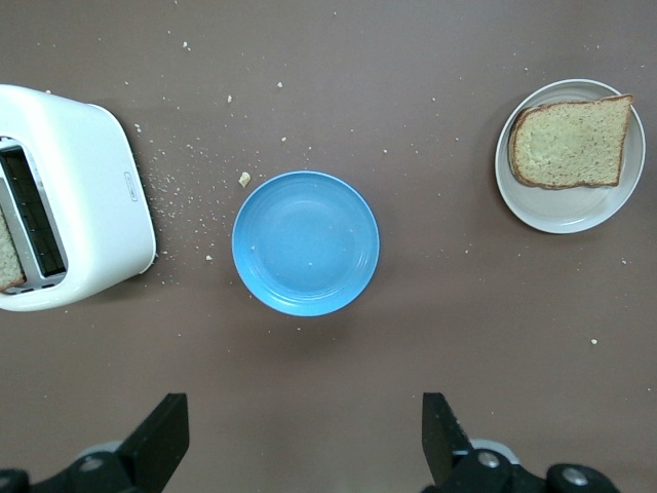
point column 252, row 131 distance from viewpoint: 53.1 cm.
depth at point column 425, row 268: 56.8 cm.
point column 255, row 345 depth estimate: 58.8 cm.
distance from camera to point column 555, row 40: 51.4 cm.
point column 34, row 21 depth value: 50.4 cm.
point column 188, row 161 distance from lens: 53.8 cm.
